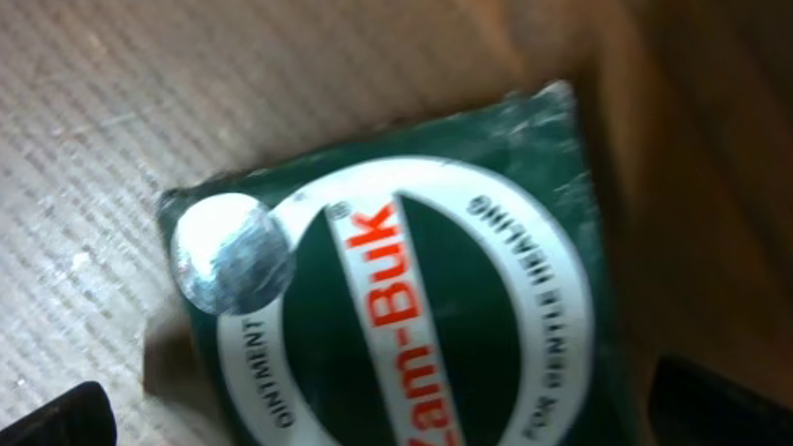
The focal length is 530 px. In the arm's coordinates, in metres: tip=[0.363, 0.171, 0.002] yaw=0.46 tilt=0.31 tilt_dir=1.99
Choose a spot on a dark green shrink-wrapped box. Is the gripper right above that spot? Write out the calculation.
Dark green shrink-wrapped box: pixel (406, 343)
Where the gripper would land: (365, 417)
Gap right in the image ≈ 0.006 m
Gap up in the image ≈ 0.019 m
Image right, in the arm's axes = (cos(yaw), sin(yaw)) = (cos(0.46), sin(0.46)) = (0.896, 0.444)
Image up, in the arm's axes = (-sin(yaw), cos(yaw)) = (-0.444, 0.896)
Move = gap right * image right + gap up * image up = 0.006 * (0.896, 0.444) + 0.019 * (-0.444, 0.896) = (-0.003, 0.020) m
Target = tip + move = (0.363, 0.171) + (-0.003, 0.020) = (0.360, 0.191) m
Length of the move = sqrt((-0.003)^2 + 0.020^2) = 0.02022 m
Lined up (within 0.02 m)? 0.02022 >= 0.02, so no
